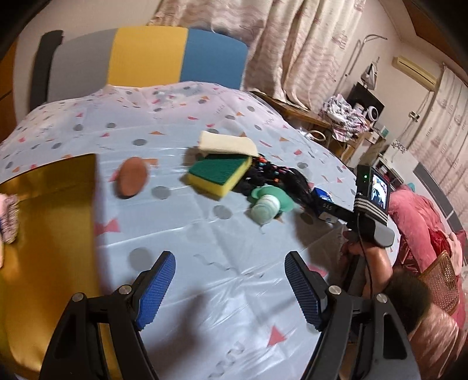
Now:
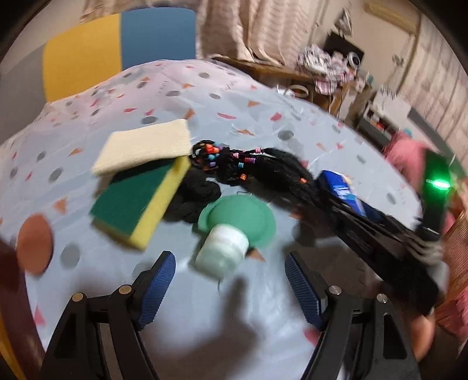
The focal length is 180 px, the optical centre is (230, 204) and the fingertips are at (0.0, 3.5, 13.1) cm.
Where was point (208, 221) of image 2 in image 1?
[258, 194]
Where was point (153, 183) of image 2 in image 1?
[234, 165]
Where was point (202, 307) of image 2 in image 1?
[250, 237]
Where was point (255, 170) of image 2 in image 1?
[283, 178]
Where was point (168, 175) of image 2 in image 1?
[243, 164]
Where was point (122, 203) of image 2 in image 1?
[216, 170]
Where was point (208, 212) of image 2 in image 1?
[257, 190]
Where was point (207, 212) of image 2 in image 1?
[257, 190]
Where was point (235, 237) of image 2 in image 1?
[276, 201]
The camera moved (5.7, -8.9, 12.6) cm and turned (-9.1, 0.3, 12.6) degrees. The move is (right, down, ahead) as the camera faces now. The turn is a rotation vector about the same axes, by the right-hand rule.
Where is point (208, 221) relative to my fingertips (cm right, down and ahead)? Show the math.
In image 1: (258, 194)
Lens distortion: small
Corrected for the turn = (258, 194) rotated by (9.1, -0.3, -12.6) degrees = (252, 159)
Disparity in y = 159 - 221 = -62 px
Pixels from centre = 159 - 204 = -45 px
Depth = (focal length * move down - pixels from centre * move ahead) / disparity = (180 * (-8.9) - (-45) * 12.6) / (-62) = (-1602 - (-567)) / (-62) = -1035 / (-62) = 16.7 cm
Right of the camera = (x - centre x) * depth / focal length = (208 - 230) * 16.7 / 180 = -2.0 cm
Down from the camera = (y - centre y) * depth / focal length = (221 - 204) * 16.7 / 180 = 1.6 cm
Offset = (right, down, depth) - fingertips = (-2.0, 1.6, 16.7) - (0.0, 3.5, 13.1) = (-2.0, -1.9, 3.6) cm
If I closed now, would that point be between the fingertips? no
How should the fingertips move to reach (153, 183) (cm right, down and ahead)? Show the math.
In image 1: (234, 165)
Lens distortion: too large to triangulate
Depth by eye: about 14.6 cm
Right of the camera: about -6.7 cm
Down from the camera: about -1.8 cm
Offset = (right, down, depth) - fingertips = (-6.7, -1.8, 14.6) - (0.0, 3.5, 13.1) = (-6.7, -5.3, 1.5) cm
If I closed now, would that point be between the fingertips? no
